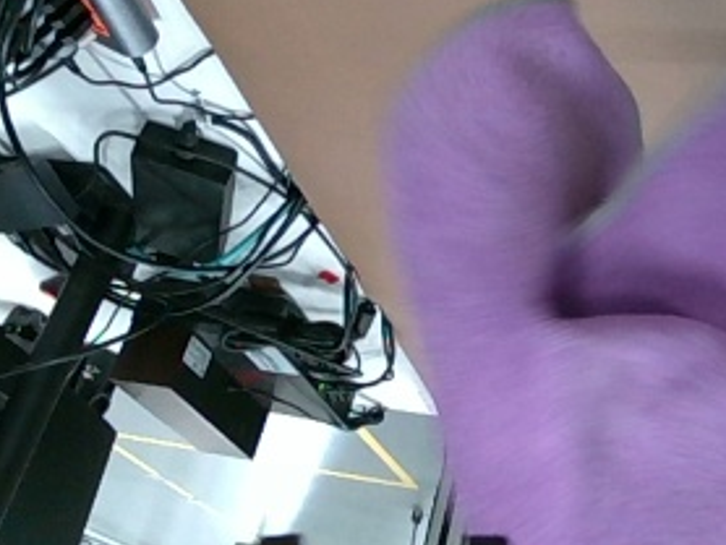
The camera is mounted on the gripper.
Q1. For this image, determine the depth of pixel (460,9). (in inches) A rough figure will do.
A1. ~23 inches

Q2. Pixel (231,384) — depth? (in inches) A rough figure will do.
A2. ~47 inches

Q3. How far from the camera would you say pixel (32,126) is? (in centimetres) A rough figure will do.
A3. ~92 centimetres

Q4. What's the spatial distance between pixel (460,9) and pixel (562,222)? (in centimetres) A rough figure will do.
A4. ~33 centimetres

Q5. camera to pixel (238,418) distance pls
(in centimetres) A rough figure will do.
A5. ~123 centimetres

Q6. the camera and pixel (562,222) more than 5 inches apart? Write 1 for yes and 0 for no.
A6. 1

